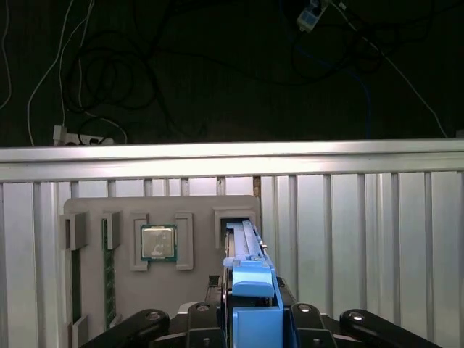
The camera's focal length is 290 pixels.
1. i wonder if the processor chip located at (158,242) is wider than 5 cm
No
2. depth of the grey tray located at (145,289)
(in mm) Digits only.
307
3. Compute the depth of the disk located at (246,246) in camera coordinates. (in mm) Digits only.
184
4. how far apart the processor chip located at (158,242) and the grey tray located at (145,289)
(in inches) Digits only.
2.3
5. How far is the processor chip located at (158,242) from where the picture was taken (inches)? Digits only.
11.6
